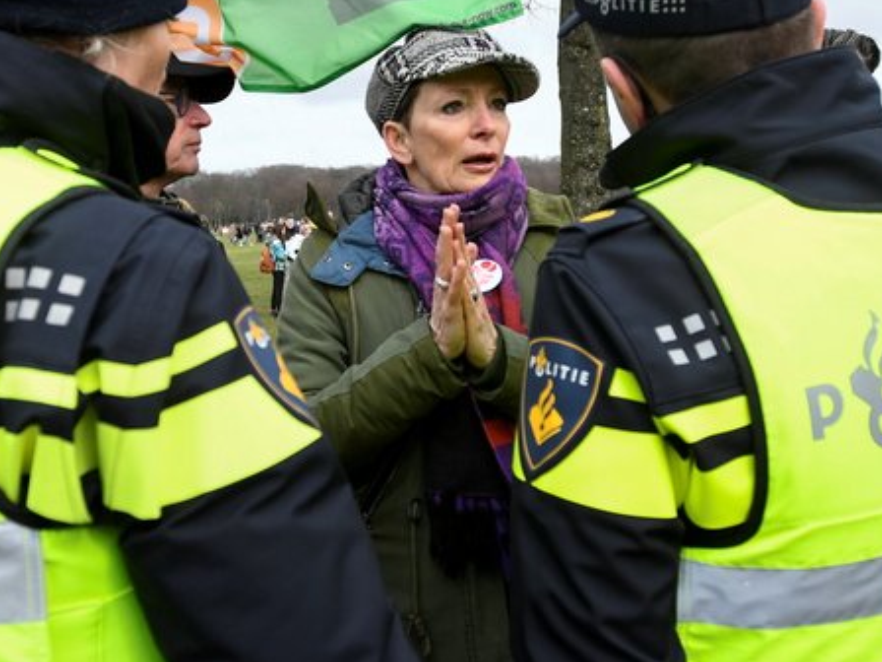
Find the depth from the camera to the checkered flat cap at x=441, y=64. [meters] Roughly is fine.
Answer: 1.9 meters
